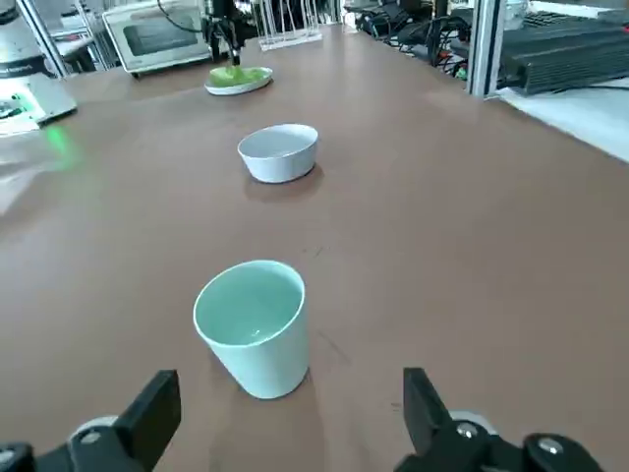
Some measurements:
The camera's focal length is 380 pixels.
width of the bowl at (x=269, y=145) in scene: 11.1 cm
